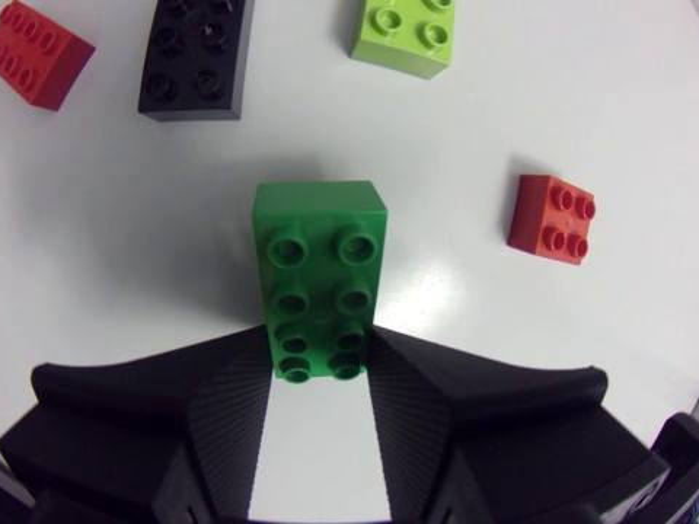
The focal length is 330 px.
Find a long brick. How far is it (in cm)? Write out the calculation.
Location: (319, 277)
Opposite edges: (261, 284), (379, 279)
Span in the image = √((379 − 261)² + (284 − 279)²) = 118 px
Actual span ≈ 3.1 cm
Distance = focal length × actual span ÷ span in the image = 330 × 3.1 ÷ 118 = 8.7 cm
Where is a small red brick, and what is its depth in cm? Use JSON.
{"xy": [552, 219], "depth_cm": 10.6}
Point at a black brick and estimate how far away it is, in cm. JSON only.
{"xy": [195, 54], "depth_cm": 8.3}
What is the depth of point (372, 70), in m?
0.11
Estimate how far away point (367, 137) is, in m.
0.11
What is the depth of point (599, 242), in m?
0.13
